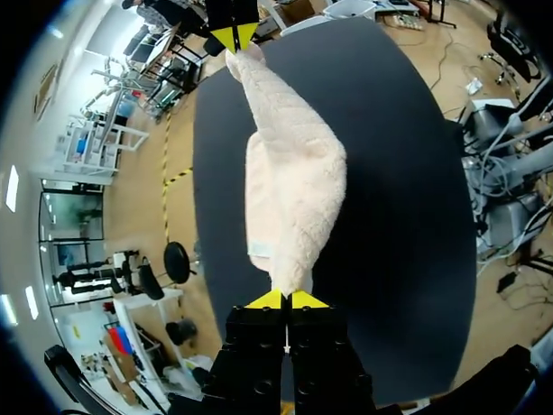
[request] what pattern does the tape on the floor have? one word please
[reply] striped
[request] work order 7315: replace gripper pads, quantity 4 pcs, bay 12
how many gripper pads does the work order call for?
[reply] it calls for 4 pcs.
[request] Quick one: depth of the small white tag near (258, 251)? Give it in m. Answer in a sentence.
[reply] I'd say 0.4 metres.
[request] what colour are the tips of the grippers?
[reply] bright yellow
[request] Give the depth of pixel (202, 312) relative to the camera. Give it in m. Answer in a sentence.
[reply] That's 1.5 metres.
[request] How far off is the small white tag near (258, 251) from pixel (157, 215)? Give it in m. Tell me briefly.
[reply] Around 1.9 metres, point to point.
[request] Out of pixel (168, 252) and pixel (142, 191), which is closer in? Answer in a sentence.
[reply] Pretty sure it's pixel (168, 252).
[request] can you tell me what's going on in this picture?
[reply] two grippers with coloured tips are holding a pale, fluffy cloth by its ends over a dark table in a cluttered lab or workshop.
